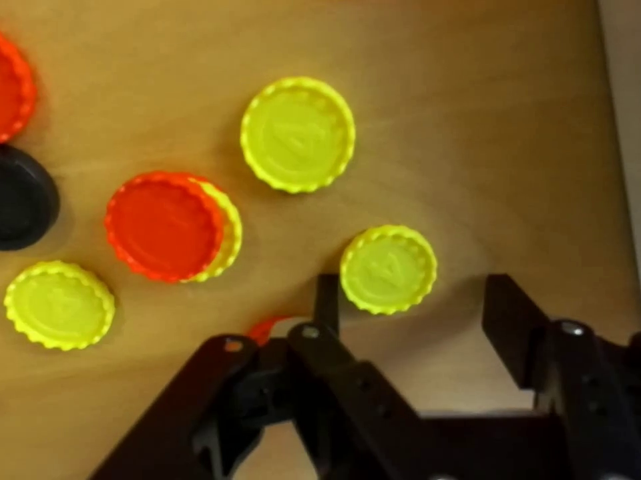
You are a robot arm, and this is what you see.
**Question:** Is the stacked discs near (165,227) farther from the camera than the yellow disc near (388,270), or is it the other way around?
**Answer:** The yellow disc.

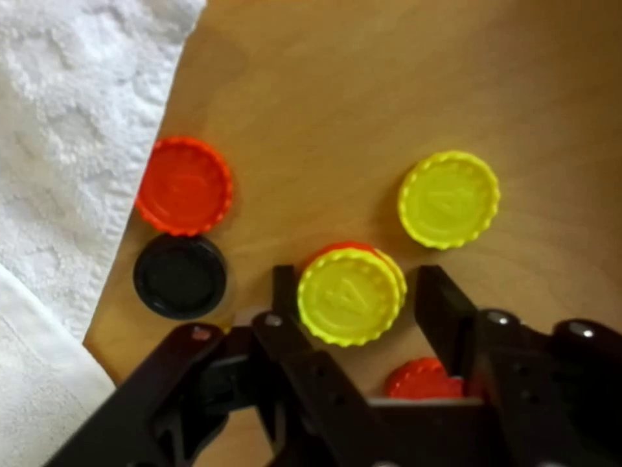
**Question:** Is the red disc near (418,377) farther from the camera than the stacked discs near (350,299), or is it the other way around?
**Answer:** The red disc.

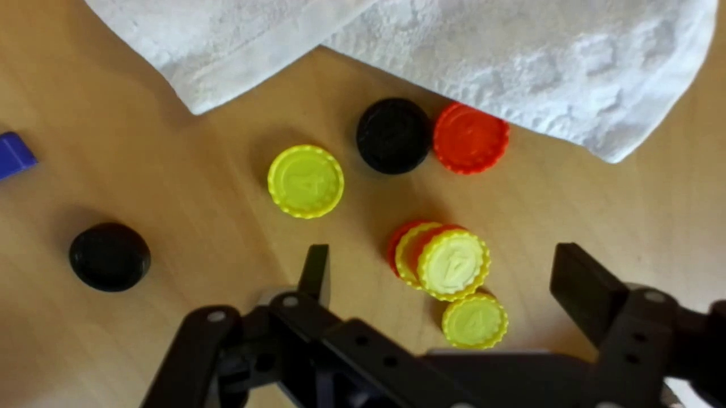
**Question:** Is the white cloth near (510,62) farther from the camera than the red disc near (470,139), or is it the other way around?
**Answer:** The red disc.

